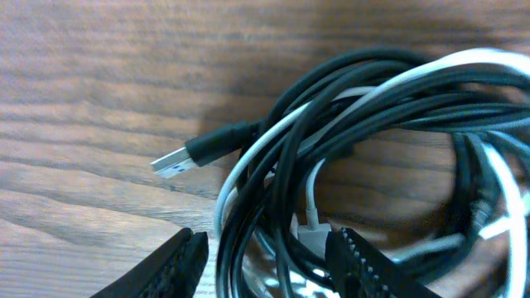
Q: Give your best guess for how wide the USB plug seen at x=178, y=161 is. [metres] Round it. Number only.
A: 0.01
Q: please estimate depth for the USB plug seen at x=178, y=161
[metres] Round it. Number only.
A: 0.11
